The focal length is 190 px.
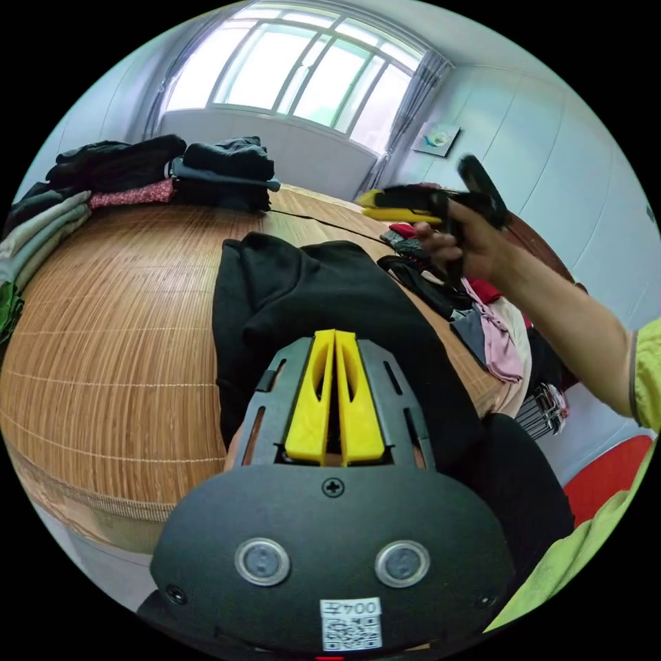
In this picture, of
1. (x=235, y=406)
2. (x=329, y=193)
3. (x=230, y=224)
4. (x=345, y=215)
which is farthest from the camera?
(x=329, y=193)

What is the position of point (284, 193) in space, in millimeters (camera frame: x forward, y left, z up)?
(1048, 324, 935)

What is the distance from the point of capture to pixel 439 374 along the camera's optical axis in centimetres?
25.4

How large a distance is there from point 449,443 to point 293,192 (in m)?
1.62

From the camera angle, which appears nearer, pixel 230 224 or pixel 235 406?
pixel 235 406

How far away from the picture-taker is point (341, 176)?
7.285ft

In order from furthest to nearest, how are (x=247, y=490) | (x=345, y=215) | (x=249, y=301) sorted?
(x=345, y=215)
(x=249, y=301)
(x=247, y=490)

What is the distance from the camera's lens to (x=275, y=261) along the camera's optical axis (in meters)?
0.28

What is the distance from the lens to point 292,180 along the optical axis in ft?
6.75

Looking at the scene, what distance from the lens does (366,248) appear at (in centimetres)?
76.6

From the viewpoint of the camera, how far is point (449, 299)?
0.71 m

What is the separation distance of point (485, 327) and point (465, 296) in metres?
0.22

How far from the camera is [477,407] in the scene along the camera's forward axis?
337mm

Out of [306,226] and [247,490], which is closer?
[247,490]

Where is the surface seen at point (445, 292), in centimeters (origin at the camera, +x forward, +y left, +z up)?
(72.4, -47.2, 18.4)

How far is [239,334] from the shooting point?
0.19 meters

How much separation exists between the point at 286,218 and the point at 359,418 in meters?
0.81

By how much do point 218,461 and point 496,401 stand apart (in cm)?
63.2

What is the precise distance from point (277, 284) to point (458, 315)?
2.076ft

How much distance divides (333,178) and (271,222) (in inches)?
96.65

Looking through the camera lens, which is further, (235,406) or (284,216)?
(284,216)

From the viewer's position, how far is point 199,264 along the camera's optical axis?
0.32m

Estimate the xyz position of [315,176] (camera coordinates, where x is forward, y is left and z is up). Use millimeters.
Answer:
(2116, 251, 2182)
